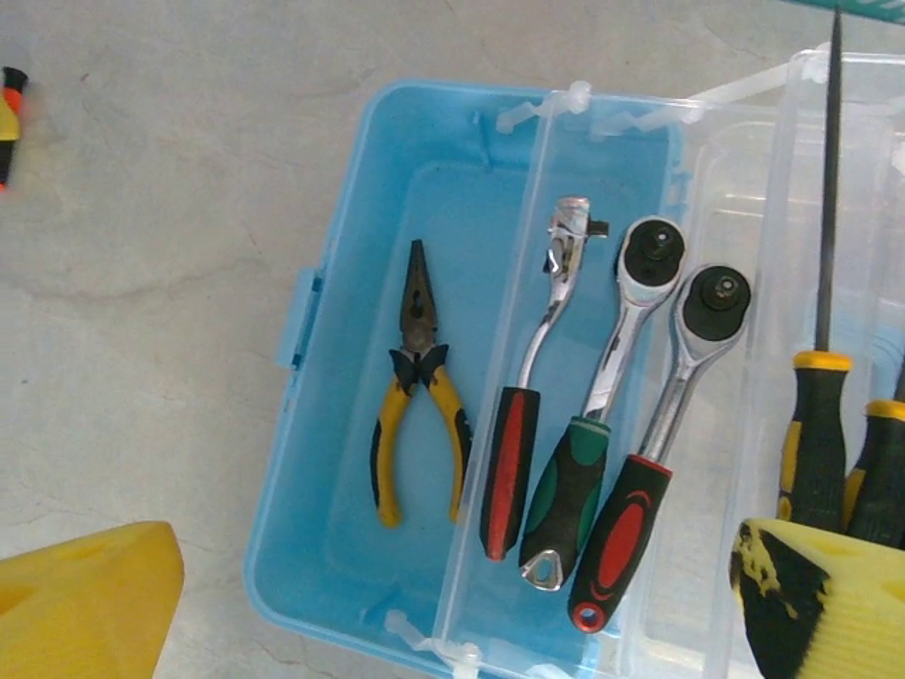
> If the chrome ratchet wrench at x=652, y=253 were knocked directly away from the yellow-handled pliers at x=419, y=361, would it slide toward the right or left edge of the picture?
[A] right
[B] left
[A]
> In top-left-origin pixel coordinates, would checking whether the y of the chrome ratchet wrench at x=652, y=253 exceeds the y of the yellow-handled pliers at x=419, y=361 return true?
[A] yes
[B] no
[B]
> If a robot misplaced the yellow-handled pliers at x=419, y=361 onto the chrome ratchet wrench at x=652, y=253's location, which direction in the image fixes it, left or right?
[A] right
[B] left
[B]
